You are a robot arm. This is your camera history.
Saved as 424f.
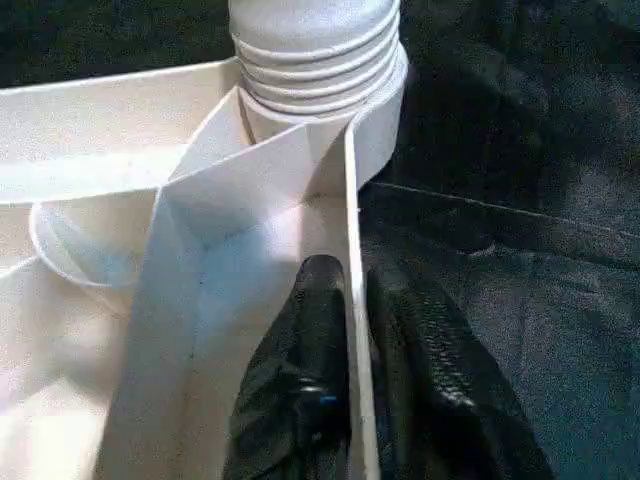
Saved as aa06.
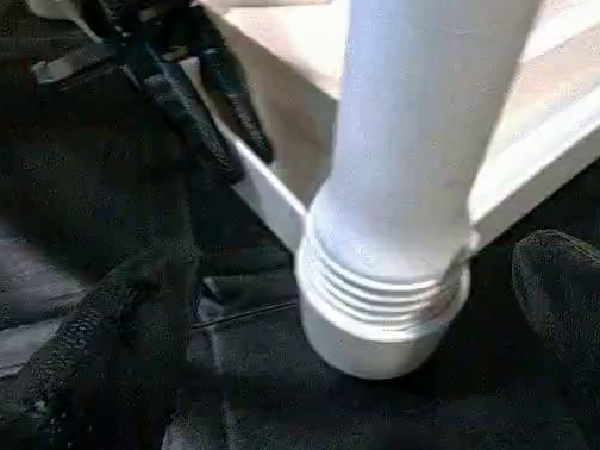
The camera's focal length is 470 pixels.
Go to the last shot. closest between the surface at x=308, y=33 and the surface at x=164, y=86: The surface at x=164, y=86
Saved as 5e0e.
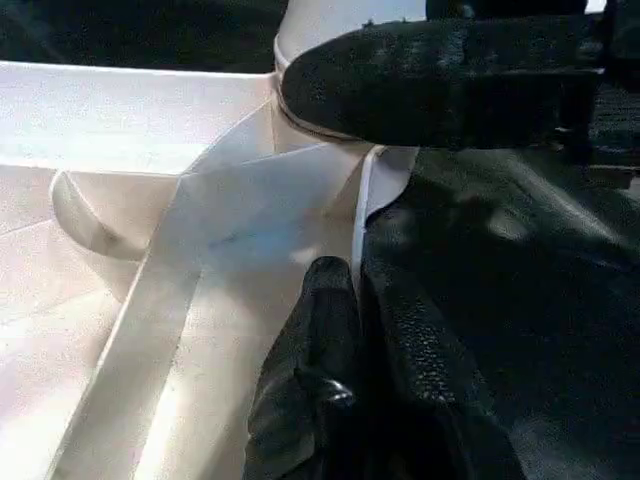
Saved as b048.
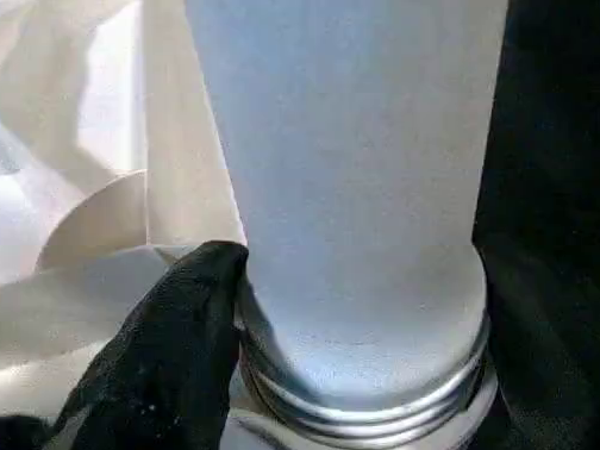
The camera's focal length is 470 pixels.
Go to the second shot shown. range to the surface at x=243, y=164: 203mm
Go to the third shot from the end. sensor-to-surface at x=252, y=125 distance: 212mm
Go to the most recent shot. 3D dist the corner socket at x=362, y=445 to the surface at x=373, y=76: 62mm
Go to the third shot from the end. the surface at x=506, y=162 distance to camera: 242mm
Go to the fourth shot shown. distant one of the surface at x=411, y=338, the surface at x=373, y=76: The surface at x=411, y=338
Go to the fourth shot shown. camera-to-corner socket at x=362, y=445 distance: 81mm
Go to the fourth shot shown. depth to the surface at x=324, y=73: 49mm
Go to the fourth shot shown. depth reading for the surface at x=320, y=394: 79mm
